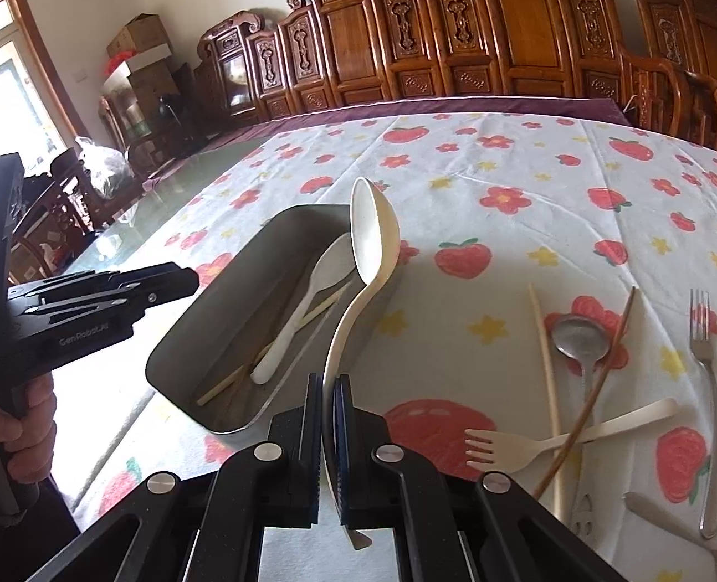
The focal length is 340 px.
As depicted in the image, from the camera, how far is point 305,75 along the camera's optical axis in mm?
1309

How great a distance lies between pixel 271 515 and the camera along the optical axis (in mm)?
63

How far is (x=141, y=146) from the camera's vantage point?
1431 mm

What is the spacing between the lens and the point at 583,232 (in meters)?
0.268

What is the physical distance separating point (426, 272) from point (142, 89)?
6.708 ft

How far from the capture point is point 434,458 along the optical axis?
174 millimetres

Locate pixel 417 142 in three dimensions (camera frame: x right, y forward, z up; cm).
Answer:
(9.7, 50.1, 23.4)

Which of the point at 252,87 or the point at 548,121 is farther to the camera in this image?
the point at 252,87

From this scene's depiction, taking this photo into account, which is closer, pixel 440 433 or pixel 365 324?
pixel 440 433

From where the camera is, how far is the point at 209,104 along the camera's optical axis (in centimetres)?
165.6

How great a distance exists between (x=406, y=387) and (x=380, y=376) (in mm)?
20

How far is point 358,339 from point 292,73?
5.036 ft

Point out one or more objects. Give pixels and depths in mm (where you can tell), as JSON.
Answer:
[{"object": "metal fork", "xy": [707, 349]}, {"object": "small white spoon", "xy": [294, 319], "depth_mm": 272}, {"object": "metal spoon", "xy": [579, 338], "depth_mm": 194}, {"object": "cream plastic fork", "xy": [524, 446], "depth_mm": 163}, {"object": "pale chopstick", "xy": [218, 389], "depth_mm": 244}, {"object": "grey metal tray", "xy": [219, 288], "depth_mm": 268}]

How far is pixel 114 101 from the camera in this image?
1370mm

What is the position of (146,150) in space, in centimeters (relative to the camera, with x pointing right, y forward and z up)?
(-111.0, 145.6, 76.7)

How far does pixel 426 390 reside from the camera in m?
0.208

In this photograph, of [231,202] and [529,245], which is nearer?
[529,245]

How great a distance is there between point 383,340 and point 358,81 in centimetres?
133.3
